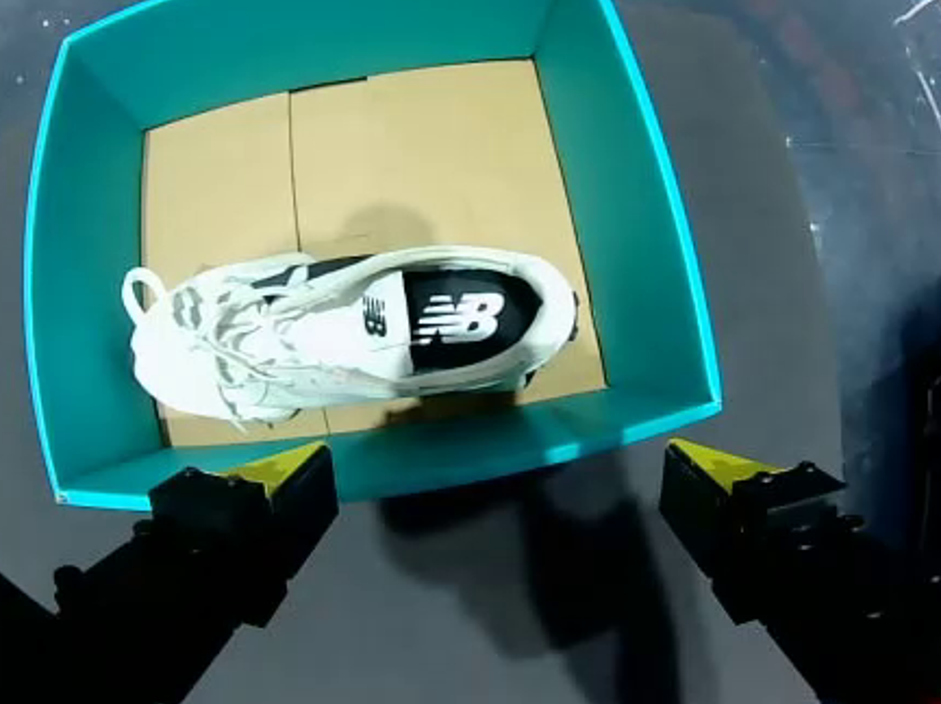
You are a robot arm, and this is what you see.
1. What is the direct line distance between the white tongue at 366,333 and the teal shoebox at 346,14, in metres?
0.219m
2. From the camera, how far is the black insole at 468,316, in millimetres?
280mm
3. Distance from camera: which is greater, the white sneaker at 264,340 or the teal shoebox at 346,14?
the teal shoebox
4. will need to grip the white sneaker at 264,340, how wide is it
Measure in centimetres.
7.3cm
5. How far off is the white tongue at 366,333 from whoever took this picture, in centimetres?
22.1cm
